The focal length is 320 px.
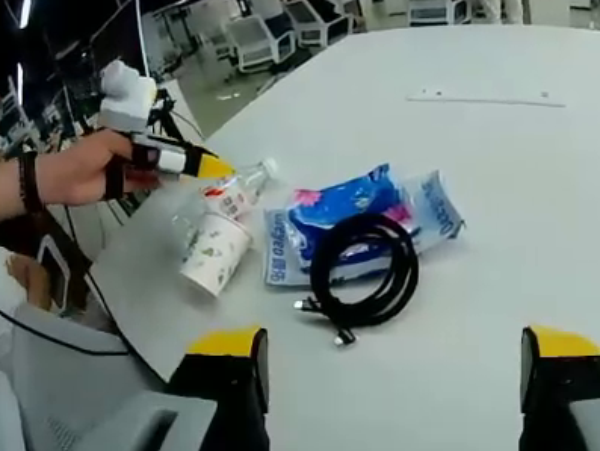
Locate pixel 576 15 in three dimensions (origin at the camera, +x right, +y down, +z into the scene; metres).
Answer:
(3.589, -2.862, 2.385)

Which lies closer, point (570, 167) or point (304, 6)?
point (570, 167)

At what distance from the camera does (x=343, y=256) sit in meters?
0.308

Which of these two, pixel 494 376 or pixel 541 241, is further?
pixel 541 241

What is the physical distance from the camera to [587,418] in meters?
0.039

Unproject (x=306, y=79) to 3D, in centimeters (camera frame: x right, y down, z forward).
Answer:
(0.2, -38.6, 79.5)

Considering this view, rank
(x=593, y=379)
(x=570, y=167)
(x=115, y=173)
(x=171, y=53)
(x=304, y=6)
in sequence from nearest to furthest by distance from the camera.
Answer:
(x=593, y=379) → (x=570, y=167) → (x=115, y=173) → (x=304, y=6) → (x=171, y=53)

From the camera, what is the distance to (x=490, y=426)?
16.0cm

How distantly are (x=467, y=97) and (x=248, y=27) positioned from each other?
3.026 meters

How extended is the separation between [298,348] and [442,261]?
0.153 m

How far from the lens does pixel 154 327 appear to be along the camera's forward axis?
357 mm

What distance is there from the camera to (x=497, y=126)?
0.372 m

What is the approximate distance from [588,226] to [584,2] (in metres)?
5.604

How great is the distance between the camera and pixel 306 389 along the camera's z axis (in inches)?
9.50

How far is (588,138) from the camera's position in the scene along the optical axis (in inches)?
11.07

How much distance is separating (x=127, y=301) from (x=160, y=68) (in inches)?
222.49

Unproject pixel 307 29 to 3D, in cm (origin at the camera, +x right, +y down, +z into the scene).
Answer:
(-2.3, -184.9, 266.2)

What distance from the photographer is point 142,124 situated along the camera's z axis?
1.029 ft

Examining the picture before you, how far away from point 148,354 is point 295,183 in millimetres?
305

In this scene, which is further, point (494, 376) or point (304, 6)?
point (304, 6)

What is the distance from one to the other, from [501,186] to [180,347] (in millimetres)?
399

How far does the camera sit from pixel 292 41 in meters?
2.876

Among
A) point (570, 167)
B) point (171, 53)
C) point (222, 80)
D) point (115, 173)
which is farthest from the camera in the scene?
point (171, 53)
